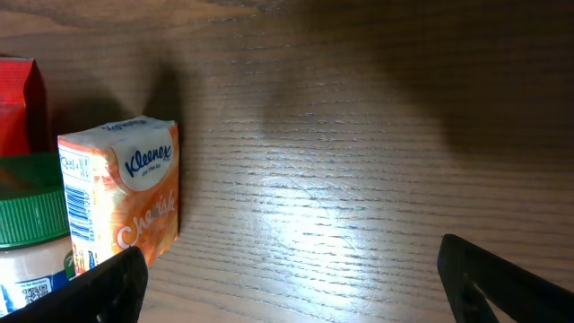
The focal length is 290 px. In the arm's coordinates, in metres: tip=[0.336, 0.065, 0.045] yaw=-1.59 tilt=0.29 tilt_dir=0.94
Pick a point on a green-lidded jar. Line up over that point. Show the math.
Green-lidded jar: pixel (37, 257)
Where the gripper would land: (312, 200)
Error right in the image: about -0.117 m
Error up in the image: about -0.019 m
Image right, in the arm's axes = (cos(yaw), sin(yaw)) = (cos(-1.59), sin(-1.59)) = (-0.019, -1.000)
Image up, in the arm's axes = (-sin(yaw), cos(yaw)) = (1.000, -0.019)
Move = error right * image right + error up * image up = -0.117 * (-0.019, -1.000) + (-0.019) * (1.000, -0.019) = (-0.017, 0.117) m
Goal = tip + move = (0.336, 0.065) + (-0.017, 0.117) = (0.319, 0.182) m
Distance to move = sqrt((-0.017)^2 + 0.117^2) = 0.118 m
Lined up before the move (within 0.02 m)? 0.118 >= 0.02, so no
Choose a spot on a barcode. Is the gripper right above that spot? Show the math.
Barcode: pixel (78, 198)
Where the gripper would land: (312, 200)
Error right in the image: about -0.088 m
Error up in the image: about 0.011 m
Image right, in the arm's axes = (cos(yaw), sin(yaw)) = (cos(-1.59), sin(-1.59)) = (-0.019, -1.000)
Image up, in the arm's axes = (-sin(yaw), cos(yaw)) = (1.000, -0.019)
Move = error right * image right + error up * image up = -0.088 * (-0.019, -1.000) + 0.011 * (1.000, -0.019) = (0.013, 0.088) m
Goal = tip + move = (0.336, 0.065) + (0.013, 0.088) = (0.349, 0.153) m
Distance to move = sqrt(0.013^2 + 0.088^2) = 0.089 m
Lined up (within 0.02 m)? 0.089 >= 0.02, so no
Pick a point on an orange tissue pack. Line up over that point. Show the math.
Orange tissue pack: pixel (118, 156)
Where the gripper would land: (312, 200)
Error right in the image: about -0.072 m
Error up in the image: about 0.029 m
Image right, in the arm's axes = (cos(yaw), sin(yaw)) = (cos(-1.59), sin(-1.59)) = (-0.019, -1.000)
Image up, in the arm's axes = (-sin(yaw), cos(yaw)) = (1.000, -0.019)
Move = error right * image right + error up * image up = -0.072 * (-0.019, -1.000) + 0.029 * (1.000, -0.019) = (0.030, 0.071) m
Goal = tip + move = (0.336, 0.065) + (0.030, 0.071) = (0.366, 0.136) m
Distance to move = sqrt(0.030^2 + 0.071^2) = 0.077 m
Lined up before the move (within 0.02 m)? 0.077 >= 0.02, so no
